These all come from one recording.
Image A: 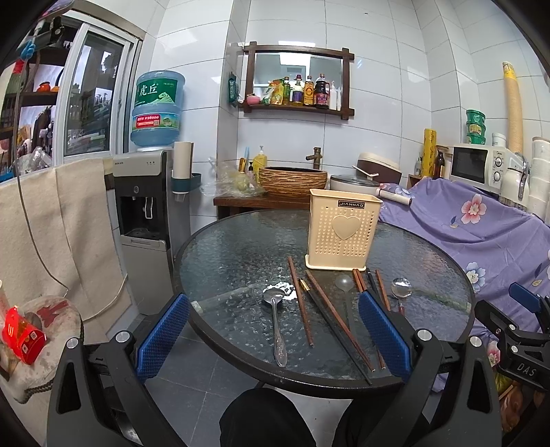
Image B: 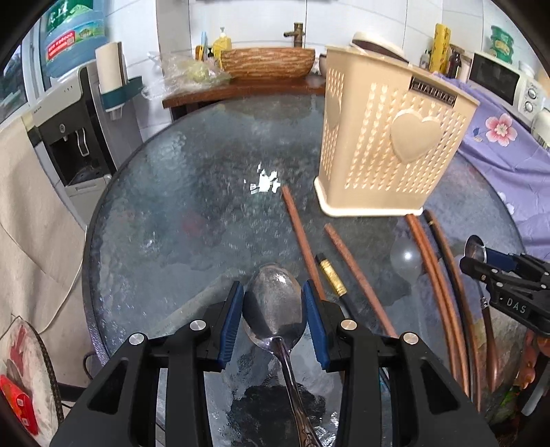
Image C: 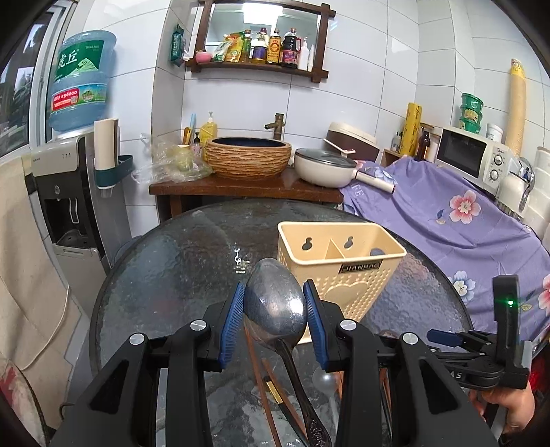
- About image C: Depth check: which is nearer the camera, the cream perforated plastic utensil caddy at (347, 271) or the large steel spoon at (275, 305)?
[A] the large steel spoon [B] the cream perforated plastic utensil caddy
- A
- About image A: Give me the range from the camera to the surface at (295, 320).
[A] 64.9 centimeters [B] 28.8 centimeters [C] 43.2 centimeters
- B
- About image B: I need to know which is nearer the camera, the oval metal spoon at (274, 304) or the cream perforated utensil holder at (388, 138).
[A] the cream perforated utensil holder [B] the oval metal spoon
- B
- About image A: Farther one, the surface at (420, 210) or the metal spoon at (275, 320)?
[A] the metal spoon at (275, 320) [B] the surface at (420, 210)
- B
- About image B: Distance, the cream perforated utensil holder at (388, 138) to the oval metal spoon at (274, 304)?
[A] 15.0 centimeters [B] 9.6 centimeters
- A
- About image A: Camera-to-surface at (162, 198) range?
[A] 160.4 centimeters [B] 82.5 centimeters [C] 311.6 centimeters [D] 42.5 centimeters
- B
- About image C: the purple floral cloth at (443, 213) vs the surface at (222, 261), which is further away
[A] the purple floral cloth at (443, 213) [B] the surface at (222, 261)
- A
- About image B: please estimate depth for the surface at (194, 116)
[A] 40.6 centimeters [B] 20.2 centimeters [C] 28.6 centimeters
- A
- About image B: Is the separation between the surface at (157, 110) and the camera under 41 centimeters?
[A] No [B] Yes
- A
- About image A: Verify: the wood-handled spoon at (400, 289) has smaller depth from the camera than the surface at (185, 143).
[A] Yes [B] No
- A
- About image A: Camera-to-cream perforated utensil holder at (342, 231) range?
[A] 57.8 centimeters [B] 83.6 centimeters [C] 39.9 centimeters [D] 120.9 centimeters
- C
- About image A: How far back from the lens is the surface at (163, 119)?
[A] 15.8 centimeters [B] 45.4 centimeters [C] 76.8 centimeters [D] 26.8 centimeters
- C
